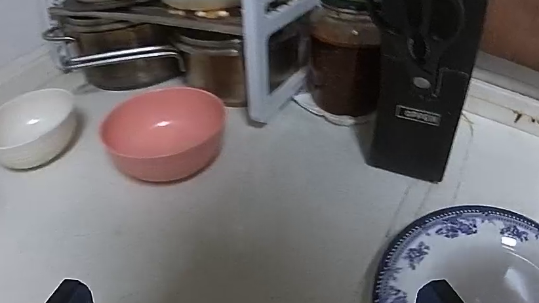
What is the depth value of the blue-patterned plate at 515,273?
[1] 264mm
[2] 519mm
1
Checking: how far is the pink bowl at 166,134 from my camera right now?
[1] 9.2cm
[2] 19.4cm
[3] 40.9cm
3
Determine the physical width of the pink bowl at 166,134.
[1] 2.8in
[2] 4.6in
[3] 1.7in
2
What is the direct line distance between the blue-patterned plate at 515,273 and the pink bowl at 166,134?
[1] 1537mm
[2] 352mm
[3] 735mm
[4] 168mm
2
